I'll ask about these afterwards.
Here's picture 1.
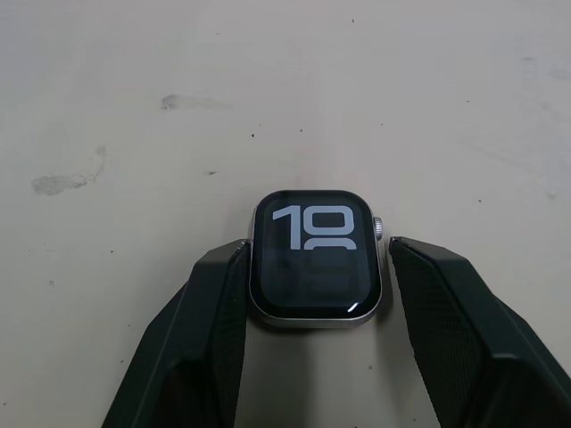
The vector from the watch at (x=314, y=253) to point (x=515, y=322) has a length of 4.6 cm.
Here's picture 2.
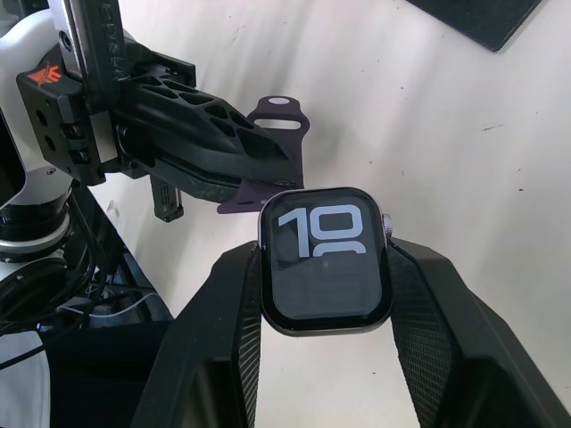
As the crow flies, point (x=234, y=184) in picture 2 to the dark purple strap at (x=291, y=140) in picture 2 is 4.5 cm.
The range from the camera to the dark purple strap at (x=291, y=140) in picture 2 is 14.9 cm.
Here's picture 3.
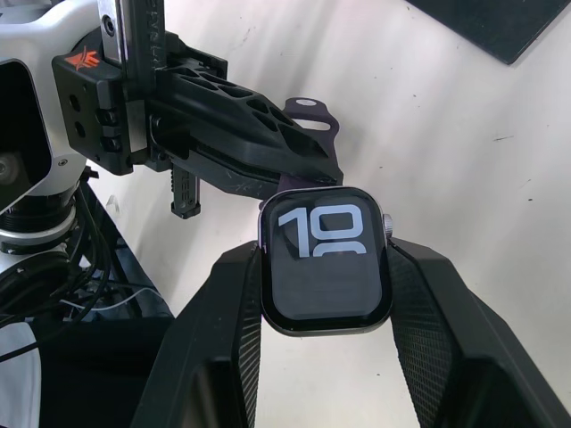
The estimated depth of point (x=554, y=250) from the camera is 12.7 cm.
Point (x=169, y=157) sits 12.5 cm from the camera.
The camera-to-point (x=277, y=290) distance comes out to 9.1 cm.
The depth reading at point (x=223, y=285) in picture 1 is 7.1 cm.
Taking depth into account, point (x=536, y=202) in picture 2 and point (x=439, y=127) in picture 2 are 4.9 cm apart.
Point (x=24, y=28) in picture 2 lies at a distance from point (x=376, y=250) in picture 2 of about 15.1 cm.
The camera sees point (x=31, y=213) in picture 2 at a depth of 24.3 cm.
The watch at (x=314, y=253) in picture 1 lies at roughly 9.2 cm from the camera.
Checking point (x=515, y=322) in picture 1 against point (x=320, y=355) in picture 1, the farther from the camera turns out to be point (x=320, y=355) in picture 1.
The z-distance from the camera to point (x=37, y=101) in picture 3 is 11.6 cm.
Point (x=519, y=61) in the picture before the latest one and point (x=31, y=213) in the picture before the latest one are 29.5 cm apart.
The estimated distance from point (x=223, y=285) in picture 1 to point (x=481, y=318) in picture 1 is 4.8 cm.
